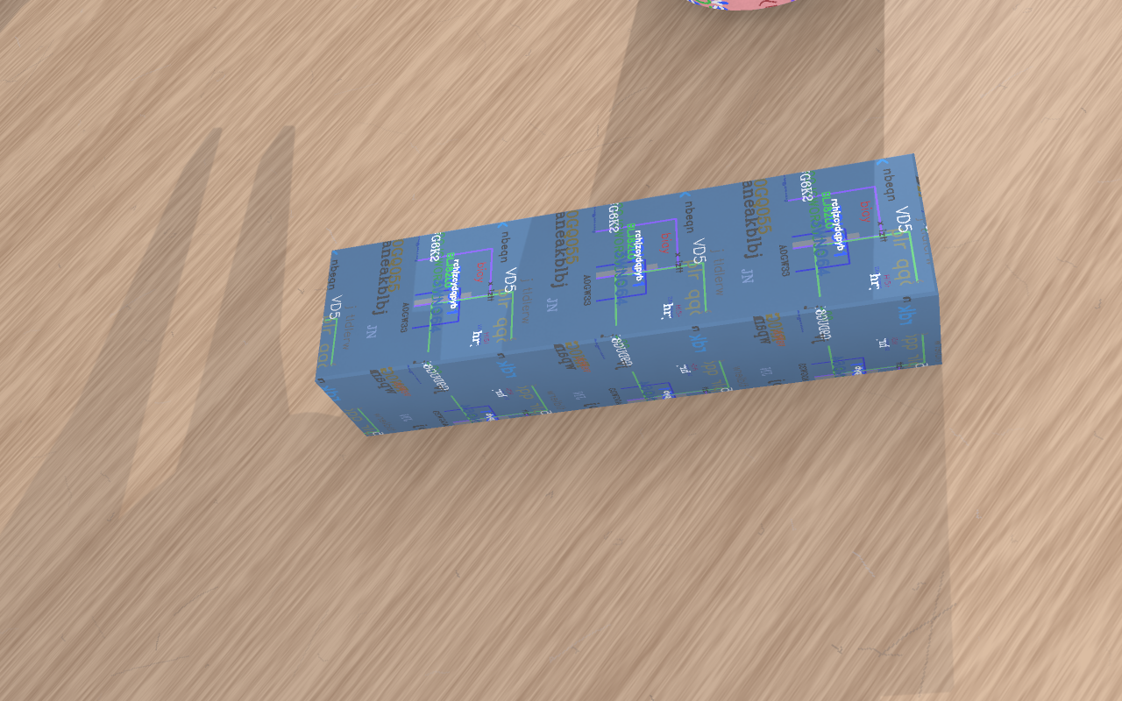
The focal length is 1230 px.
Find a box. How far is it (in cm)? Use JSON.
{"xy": [635, 301], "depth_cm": 34.1}
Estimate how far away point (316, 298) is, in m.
0.43
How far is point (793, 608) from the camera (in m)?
0.33
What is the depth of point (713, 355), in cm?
34.4
